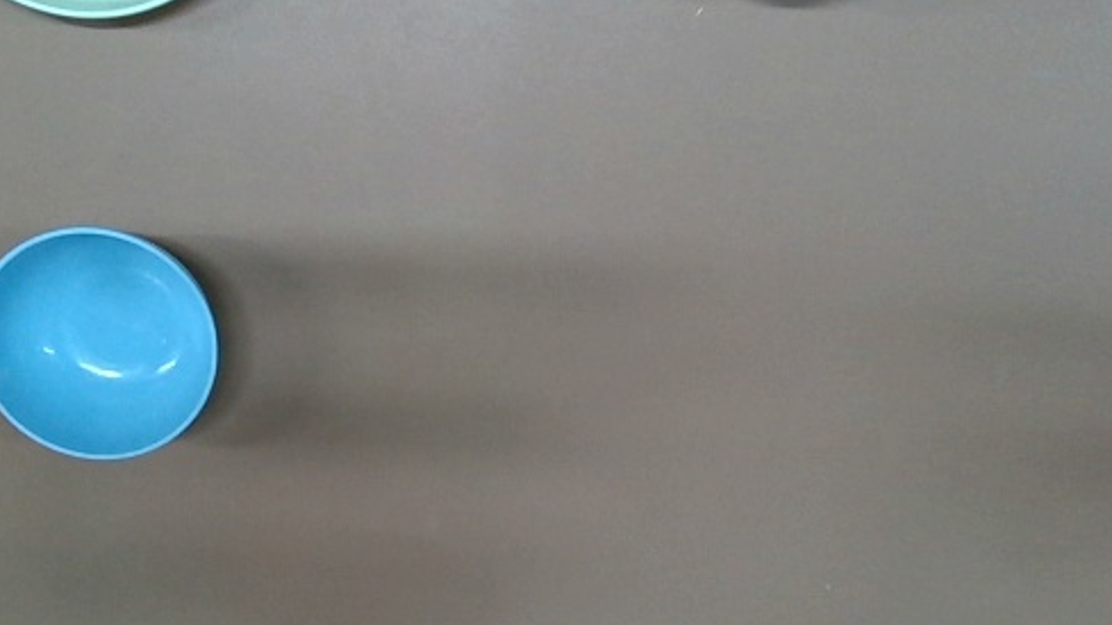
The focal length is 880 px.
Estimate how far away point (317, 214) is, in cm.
52.9
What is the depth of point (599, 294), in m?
0.551
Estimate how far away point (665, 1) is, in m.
0.501
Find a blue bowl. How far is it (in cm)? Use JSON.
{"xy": [94, 335], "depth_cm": 54.1}
